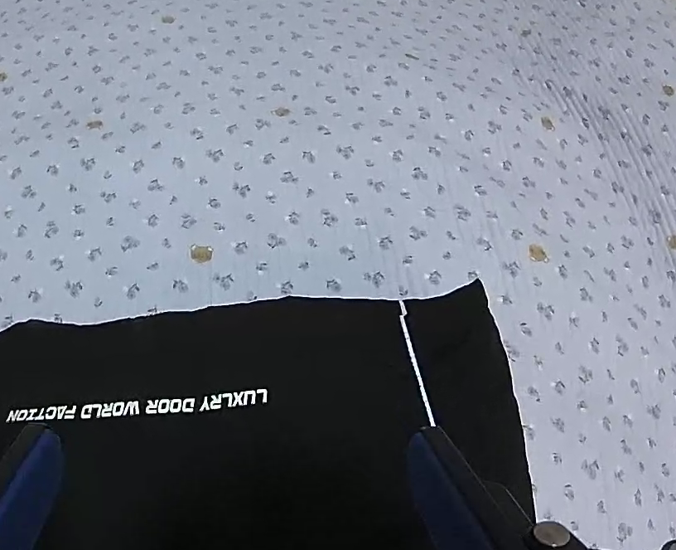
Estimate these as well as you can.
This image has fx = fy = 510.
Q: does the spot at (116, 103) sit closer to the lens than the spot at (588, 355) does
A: No
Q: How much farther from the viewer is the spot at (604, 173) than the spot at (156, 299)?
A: 14.1 centimetres
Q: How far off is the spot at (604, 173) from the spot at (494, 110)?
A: 15.6 centimetres
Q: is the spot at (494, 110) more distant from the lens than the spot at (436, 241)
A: Yes
